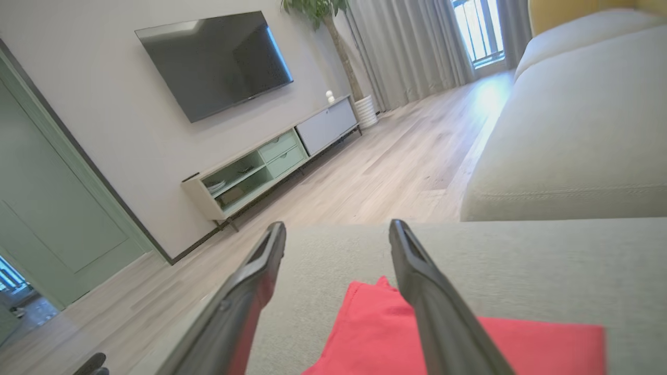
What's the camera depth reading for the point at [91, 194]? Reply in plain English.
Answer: Close to 2.24 meters.
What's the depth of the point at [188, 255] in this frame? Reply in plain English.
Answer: Estimated at 2.04 meters.
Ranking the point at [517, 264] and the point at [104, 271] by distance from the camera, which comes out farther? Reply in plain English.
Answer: The farther one is the point at [104, 271].
